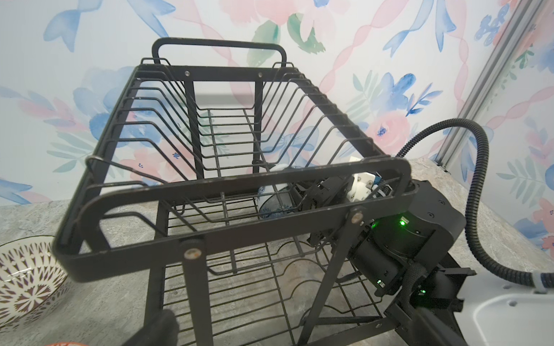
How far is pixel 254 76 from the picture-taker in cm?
34.8

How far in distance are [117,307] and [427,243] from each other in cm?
38.6

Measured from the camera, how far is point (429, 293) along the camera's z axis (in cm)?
22.9

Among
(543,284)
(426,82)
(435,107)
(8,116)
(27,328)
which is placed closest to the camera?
(543,284)

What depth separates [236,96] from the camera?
1.553 ft

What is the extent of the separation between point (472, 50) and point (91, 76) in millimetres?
771

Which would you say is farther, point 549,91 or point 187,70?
point 549,91

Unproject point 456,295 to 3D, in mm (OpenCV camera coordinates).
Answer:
(170, 109, 212)

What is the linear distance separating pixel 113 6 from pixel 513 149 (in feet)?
2.77

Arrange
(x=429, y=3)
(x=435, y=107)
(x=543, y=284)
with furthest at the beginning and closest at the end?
(x=435, y=107)
(x=429, y=3)
(x=543, y=284)

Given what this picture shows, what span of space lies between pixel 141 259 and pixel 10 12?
0.42 meters

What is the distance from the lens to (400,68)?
0.53m

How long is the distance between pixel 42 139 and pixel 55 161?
4.1 cm

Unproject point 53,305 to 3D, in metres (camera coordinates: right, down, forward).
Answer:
(-0.258, 0.145, 0.293)

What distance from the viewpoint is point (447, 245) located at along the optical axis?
19.8cm

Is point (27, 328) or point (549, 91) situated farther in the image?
point (549, 91)

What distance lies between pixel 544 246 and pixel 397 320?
1.832 feet

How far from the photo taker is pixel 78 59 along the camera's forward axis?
38.3 centimetres

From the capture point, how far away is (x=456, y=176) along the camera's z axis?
697 millimetres

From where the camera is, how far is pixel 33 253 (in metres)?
0.34

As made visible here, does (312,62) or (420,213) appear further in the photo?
(312,62)

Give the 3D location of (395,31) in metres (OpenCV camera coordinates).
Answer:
(0.240, -0.266, 0.481)

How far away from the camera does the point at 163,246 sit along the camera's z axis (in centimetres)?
11.8
